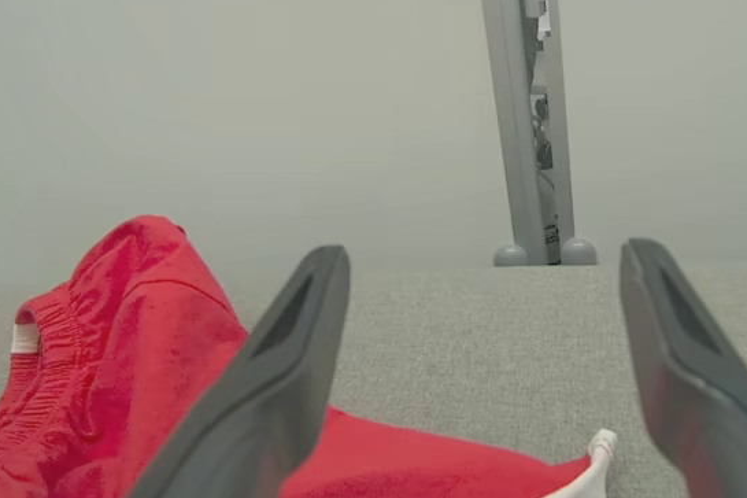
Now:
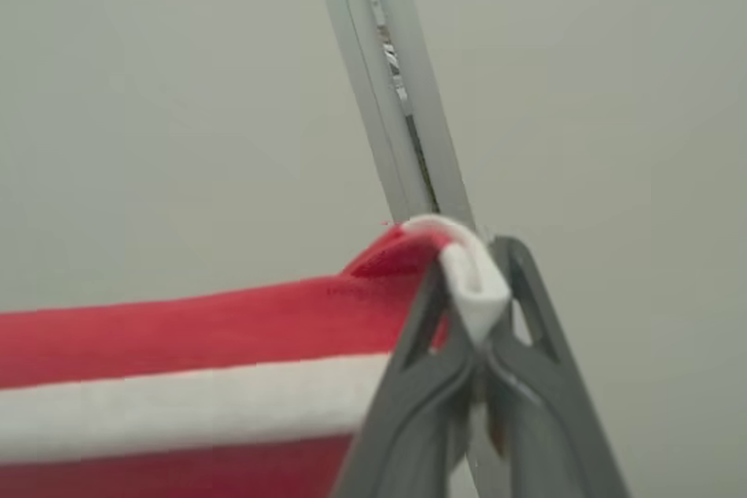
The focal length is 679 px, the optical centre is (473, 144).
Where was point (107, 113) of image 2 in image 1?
out of view
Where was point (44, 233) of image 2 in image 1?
out of view
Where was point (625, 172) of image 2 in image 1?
out of view
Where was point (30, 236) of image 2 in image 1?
out of view
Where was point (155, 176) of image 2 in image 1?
out of view
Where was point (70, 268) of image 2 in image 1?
out of view
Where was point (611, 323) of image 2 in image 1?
out of view
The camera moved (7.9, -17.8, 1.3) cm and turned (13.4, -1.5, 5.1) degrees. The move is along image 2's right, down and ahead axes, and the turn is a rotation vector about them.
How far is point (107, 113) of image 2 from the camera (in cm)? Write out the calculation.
Match in image 1: out of view, so can't triangulate
Depth by eye ≈ 67.5 cm
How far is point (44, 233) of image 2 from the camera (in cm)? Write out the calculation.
Match in image 1: out of view, so can't triangulate
Depth by eye ≈ 70.4 cm
